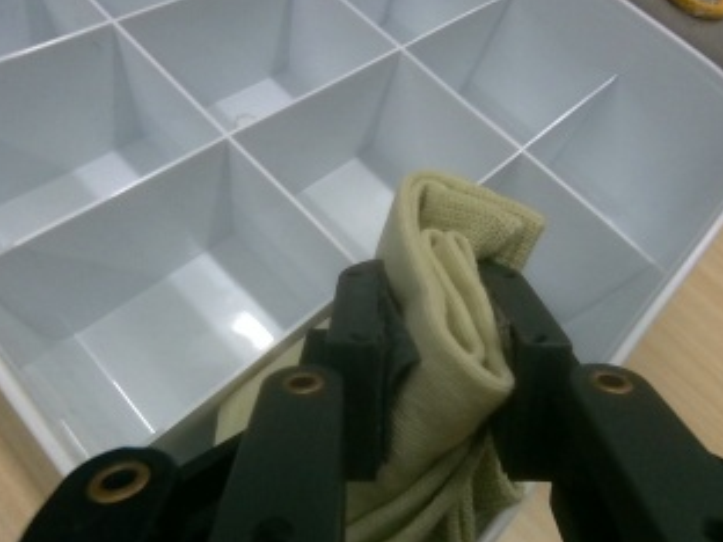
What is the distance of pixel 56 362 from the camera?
16.8 cm

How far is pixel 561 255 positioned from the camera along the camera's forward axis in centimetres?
18.6

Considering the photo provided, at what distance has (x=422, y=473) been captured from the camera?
0.09 meters

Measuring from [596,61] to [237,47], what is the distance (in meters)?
0.16

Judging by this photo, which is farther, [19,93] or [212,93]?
[212,93]

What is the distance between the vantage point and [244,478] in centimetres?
5.3

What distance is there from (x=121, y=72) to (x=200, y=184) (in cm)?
6.0

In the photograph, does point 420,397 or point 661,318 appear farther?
point 661,318

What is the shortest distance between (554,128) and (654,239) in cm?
7.6

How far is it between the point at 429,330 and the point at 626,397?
0.03 metres

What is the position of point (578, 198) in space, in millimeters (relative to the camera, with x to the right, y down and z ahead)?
(75, -25, 170)

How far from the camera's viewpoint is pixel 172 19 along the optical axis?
18.6cm

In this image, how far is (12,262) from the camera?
0.13 meters

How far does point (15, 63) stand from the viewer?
0.516 feet

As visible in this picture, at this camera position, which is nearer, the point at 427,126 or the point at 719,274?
the point at 427,126

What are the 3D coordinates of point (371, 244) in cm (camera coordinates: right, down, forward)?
(0.5, -1.1, 21.3)

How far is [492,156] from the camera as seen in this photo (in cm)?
18.7
